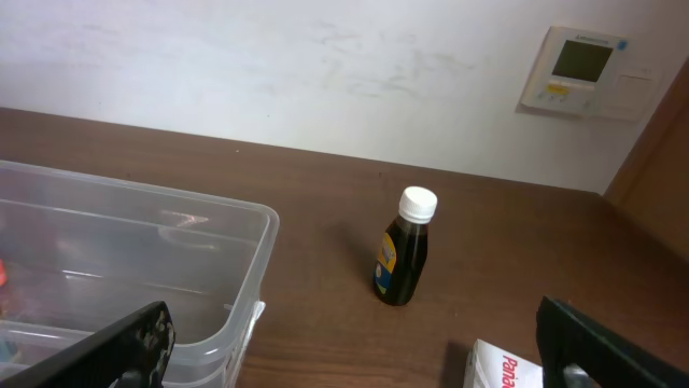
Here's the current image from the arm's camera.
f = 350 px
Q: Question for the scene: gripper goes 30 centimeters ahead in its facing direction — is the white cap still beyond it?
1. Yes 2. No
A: 2
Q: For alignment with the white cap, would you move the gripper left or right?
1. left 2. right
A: 2
